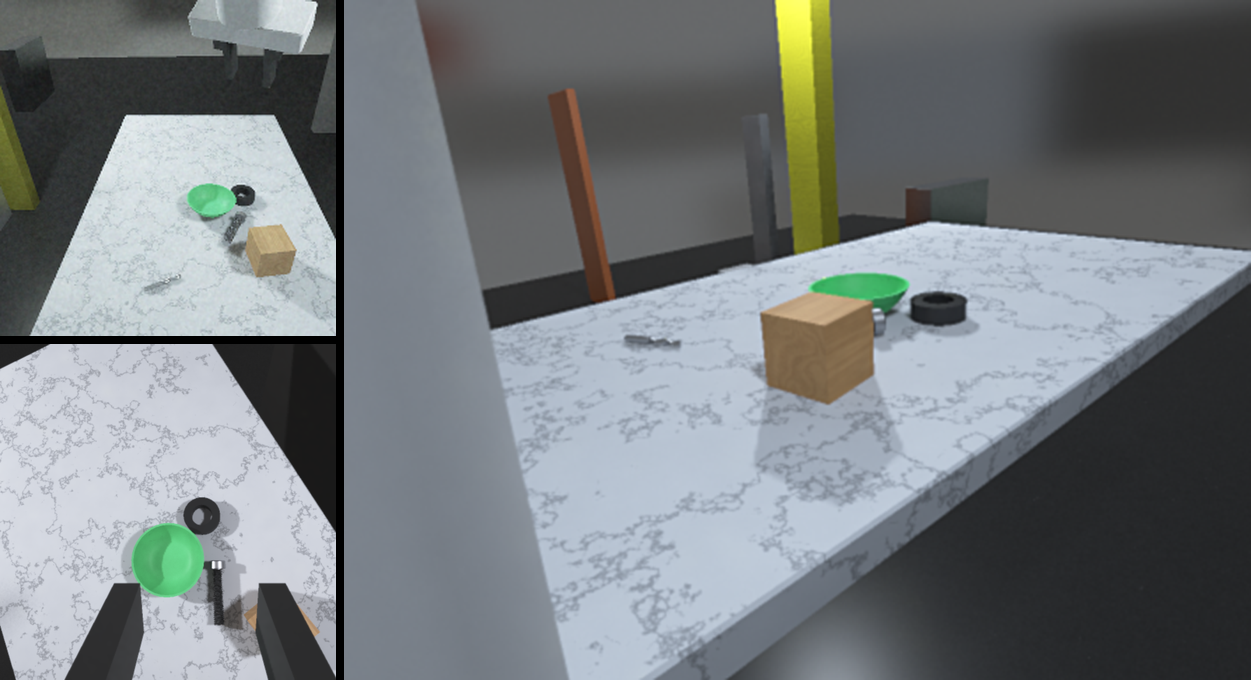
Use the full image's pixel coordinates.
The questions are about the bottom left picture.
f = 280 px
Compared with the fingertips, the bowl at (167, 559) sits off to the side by 4.7 cm to the left.
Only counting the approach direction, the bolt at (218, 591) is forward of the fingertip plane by 25.5 cm.
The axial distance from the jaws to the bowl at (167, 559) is 29.5 cm.
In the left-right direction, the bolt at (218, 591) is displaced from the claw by 2.9 cm to the right.
